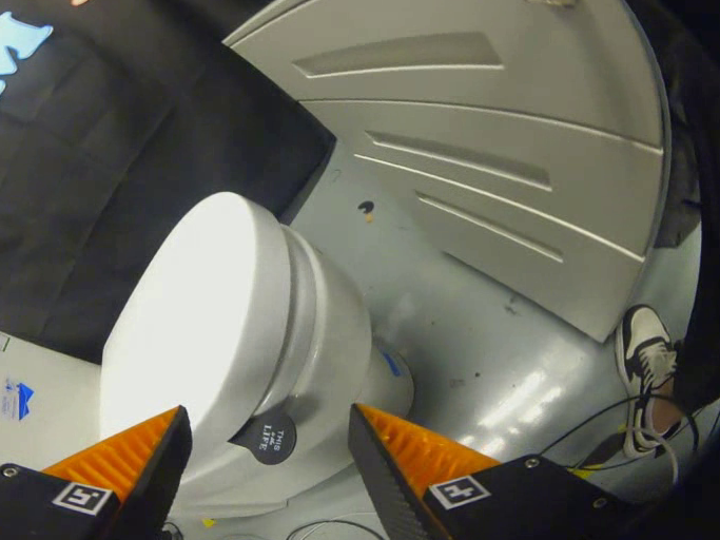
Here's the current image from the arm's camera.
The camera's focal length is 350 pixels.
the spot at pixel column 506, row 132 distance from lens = 7.6 inches
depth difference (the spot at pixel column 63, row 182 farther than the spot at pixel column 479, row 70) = 20.9 inches
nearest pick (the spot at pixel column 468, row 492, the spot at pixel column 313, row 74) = The spot at pixel column 468, row 492
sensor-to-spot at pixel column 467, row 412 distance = 20.3 inches
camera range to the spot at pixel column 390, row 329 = 26.6 inches
